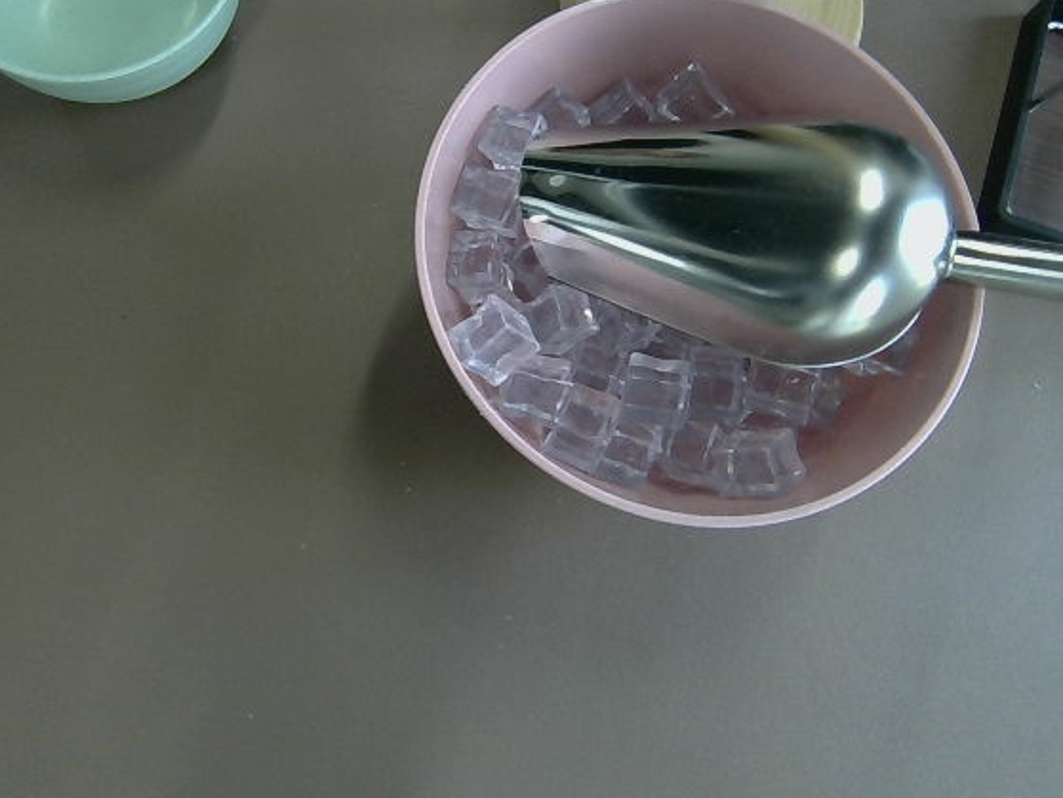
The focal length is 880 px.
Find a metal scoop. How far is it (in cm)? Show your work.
Position in the image: (789, 244)
Edge pixels: (791, 124), (791, 362)
Apparent size = 362 − 124 = 238 px
Actual size ≈ 8.2 cm
Depth = focal length × actual size ÷ apparent size = 880 × 8.2 ÷ 238 = 30.3 cm
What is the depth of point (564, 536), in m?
0.372
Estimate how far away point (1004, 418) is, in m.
0.391
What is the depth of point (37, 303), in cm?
39.0
